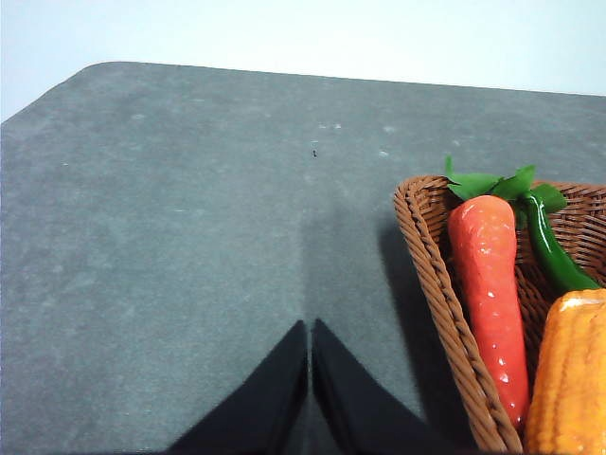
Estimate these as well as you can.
- The surface at 440,246 is how far from the camera?
- 30.9 centimetres.
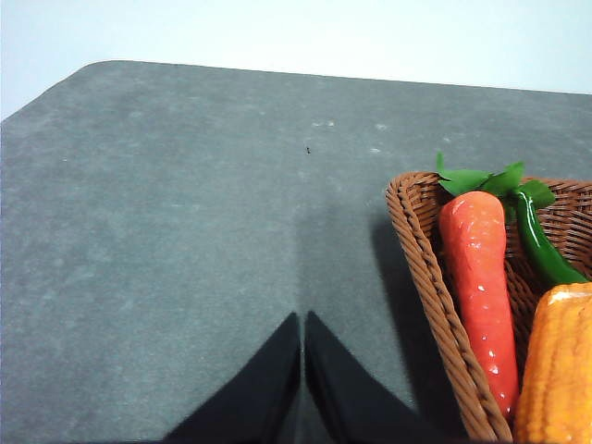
- The surface at 99,217 is how far from the camera?
- 34.8 centimetres.
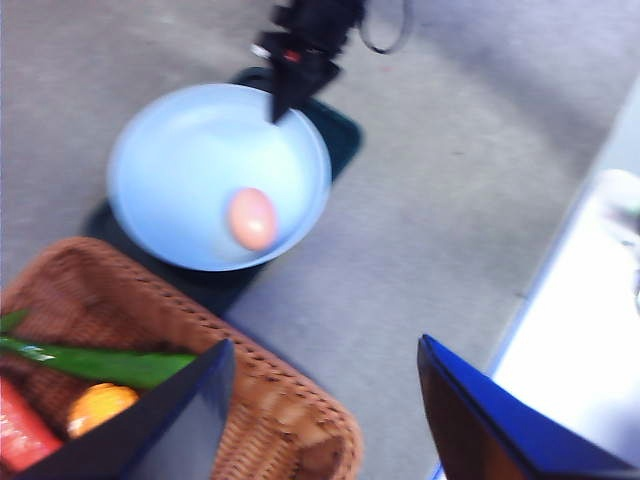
- The surface at 284,17 is how far from the camera?
- 41.4 centimetres.
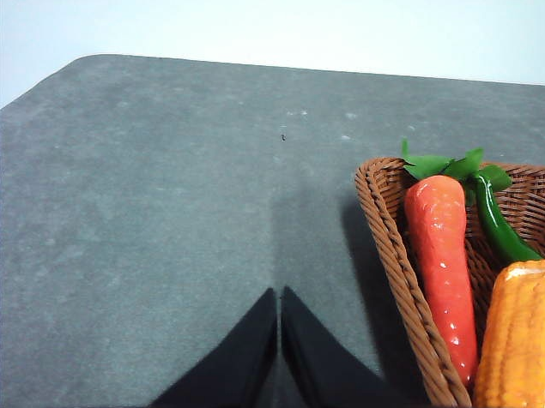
- The surface at 29,338 is how far from the camera?
- 23.8 centimetres.
